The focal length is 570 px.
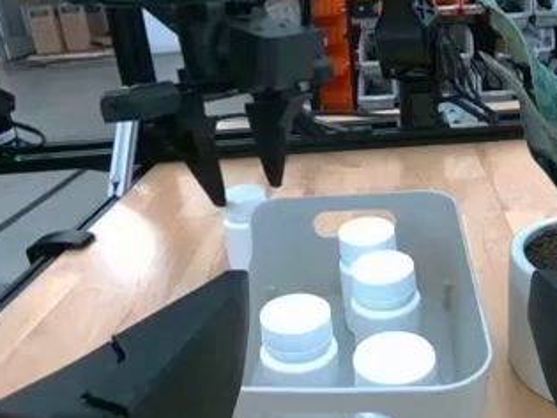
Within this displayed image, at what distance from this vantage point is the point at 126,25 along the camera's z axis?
2.346ft

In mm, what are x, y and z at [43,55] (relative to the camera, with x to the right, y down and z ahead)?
(-2051, -1348, 5175)

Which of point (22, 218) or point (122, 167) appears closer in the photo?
point (122, 167)

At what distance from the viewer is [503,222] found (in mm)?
500

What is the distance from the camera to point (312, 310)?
0.286 meters

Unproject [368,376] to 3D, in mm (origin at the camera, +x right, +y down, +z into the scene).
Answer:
(38, 70, 239)

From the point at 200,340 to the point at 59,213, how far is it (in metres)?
3.073

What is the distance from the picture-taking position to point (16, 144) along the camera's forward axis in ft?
2.819

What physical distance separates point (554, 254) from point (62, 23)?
5.181 metres

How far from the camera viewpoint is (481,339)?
0.241 m

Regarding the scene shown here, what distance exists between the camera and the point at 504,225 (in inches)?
19.40

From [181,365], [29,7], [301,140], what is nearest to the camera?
[181,365]

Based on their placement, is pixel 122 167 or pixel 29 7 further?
pixel 29 7

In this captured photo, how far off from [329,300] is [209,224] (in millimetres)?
204

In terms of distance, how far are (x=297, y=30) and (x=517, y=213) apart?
0.903ft

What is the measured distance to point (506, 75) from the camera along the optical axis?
0.852 ft

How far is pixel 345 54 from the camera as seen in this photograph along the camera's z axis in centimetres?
254.4

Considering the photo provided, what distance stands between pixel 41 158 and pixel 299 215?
1.779ft

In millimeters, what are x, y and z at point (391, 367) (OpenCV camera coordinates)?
(48, 67, 239)

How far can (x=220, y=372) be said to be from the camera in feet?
0.291

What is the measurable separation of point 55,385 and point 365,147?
2.239 feet

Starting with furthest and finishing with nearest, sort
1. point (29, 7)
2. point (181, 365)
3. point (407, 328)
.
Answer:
point (29, 7) → point (407, 328) → point (181, 365)

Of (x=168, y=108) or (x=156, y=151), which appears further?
(x=156, y=151)
